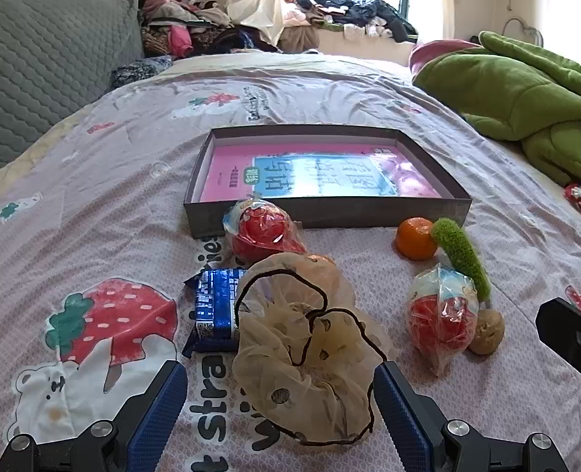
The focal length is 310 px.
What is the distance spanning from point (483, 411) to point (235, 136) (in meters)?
0.455

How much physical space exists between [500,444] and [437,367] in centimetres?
11.6

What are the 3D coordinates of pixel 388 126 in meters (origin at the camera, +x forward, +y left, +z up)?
(0.570, -0.193, 0.223)

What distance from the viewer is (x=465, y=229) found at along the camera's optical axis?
1.024ft

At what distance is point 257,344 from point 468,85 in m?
0.899

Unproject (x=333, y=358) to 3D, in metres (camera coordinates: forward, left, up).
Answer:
(0.158, -0.024, -0.066)

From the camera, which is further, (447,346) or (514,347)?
(514,347)

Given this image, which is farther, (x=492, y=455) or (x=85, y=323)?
(x=85, y=323)

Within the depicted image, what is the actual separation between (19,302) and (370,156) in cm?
47.0

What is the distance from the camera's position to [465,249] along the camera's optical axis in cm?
19.7

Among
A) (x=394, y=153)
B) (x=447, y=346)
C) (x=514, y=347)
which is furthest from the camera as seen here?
(x=394, y=153)

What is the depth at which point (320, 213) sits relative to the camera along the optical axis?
0.948ft

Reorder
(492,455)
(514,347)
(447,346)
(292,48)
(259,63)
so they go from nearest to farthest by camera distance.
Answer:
(492,455) → (447,346) → (514,347) → (259,63) → (292,48)

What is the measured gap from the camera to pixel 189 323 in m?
0.204

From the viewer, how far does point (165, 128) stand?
521 millimetres

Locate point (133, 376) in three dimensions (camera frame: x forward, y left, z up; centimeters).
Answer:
(16.6, 10.2, -8.7)

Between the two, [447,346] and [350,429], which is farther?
[447,346]

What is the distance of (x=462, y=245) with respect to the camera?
19.9 cm

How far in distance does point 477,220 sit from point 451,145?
0.264 meters

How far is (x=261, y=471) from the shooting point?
0.416 feet

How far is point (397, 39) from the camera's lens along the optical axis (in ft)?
7.873

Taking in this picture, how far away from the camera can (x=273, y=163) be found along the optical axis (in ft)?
1.339

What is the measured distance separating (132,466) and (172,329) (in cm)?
15.1
